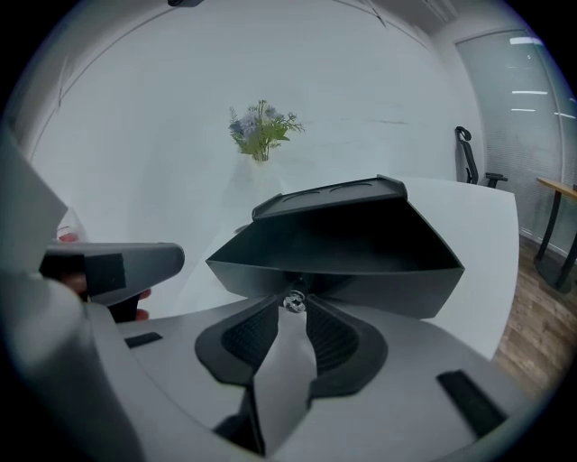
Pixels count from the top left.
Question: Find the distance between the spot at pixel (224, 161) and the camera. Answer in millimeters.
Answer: 423 millimeters.

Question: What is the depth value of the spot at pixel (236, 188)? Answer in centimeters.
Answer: 46.0 centimeters.

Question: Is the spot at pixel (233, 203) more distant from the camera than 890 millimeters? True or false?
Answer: False.

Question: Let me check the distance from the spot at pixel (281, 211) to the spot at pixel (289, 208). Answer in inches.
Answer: 0.5 inches.

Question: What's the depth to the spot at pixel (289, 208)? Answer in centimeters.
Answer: 20.6 centimeters.

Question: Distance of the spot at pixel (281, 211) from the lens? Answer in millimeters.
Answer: 207 millimeters.

